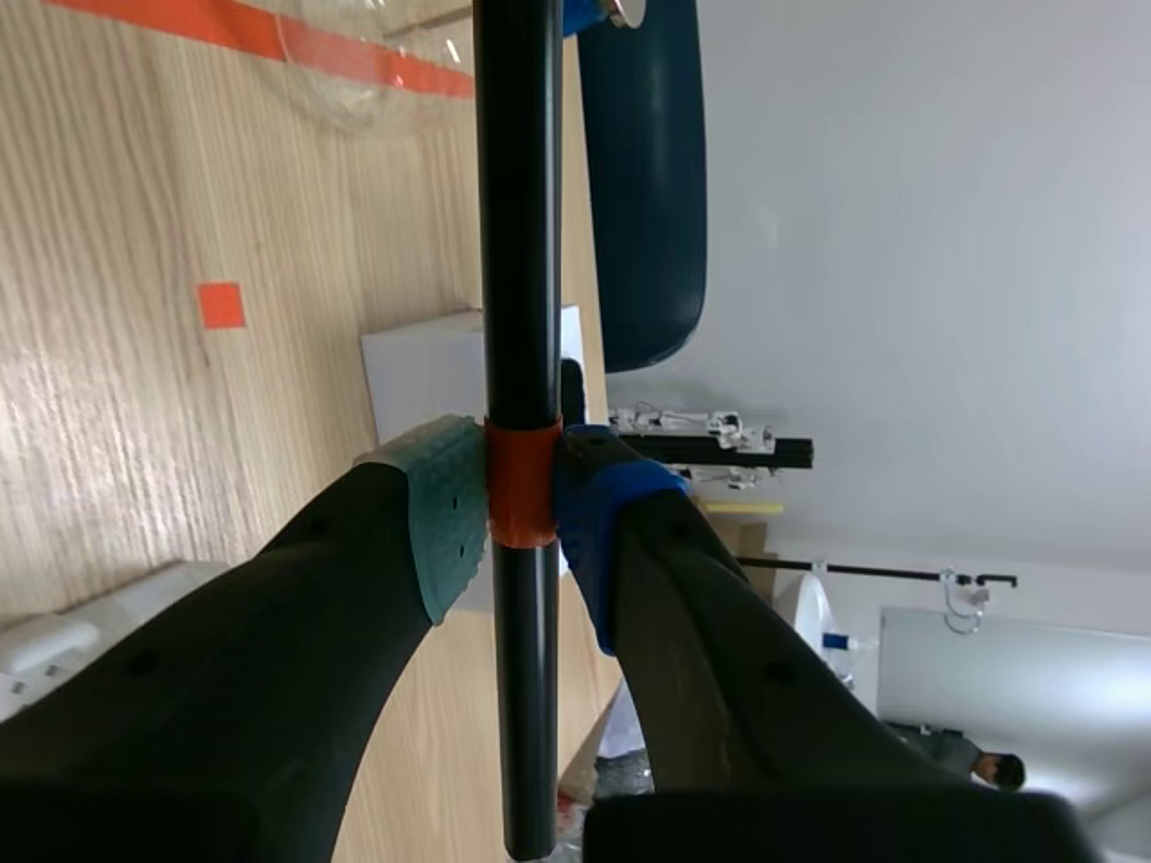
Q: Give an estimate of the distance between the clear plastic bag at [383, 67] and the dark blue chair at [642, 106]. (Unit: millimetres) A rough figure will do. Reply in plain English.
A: Somewhere around 325 mm.
